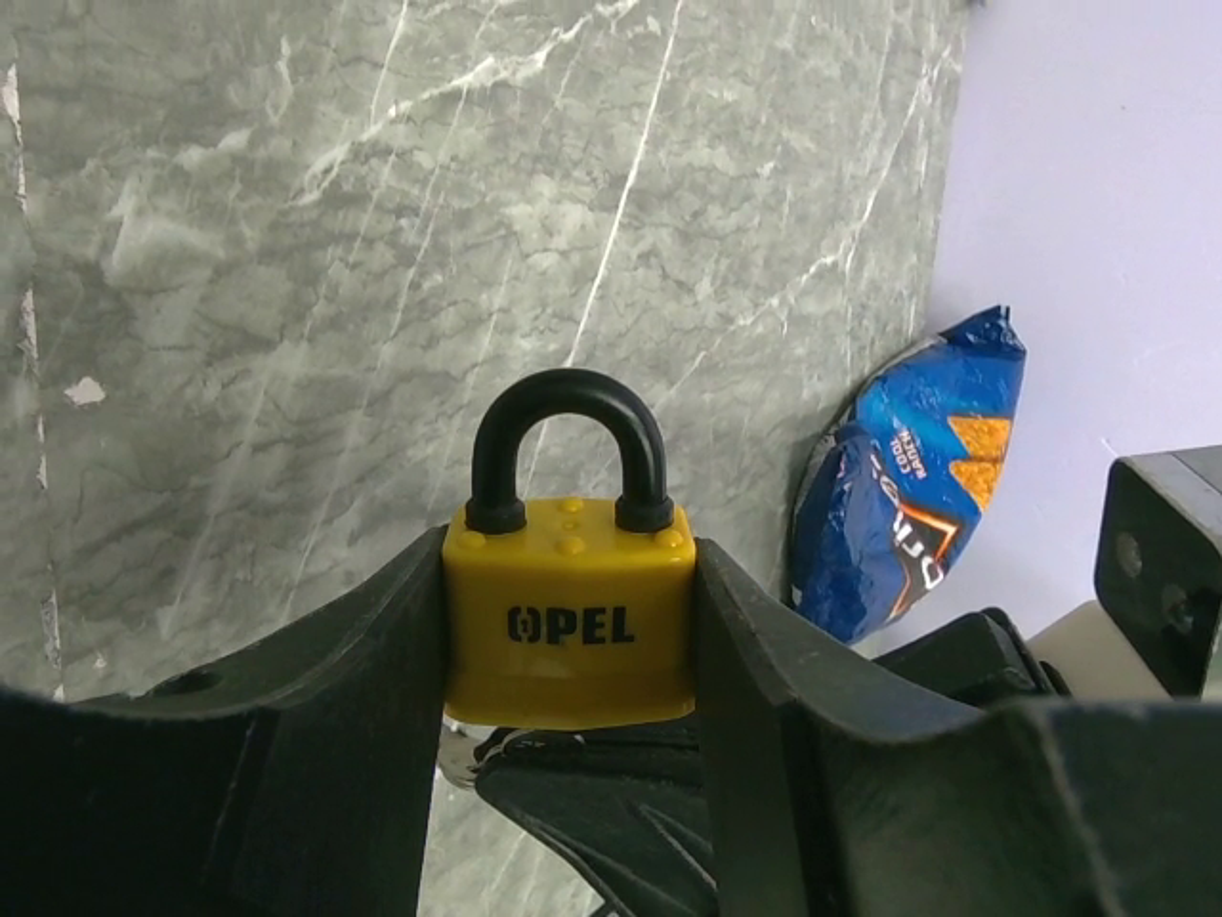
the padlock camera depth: 12cm
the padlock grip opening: 4cm
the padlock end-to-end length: 6cm
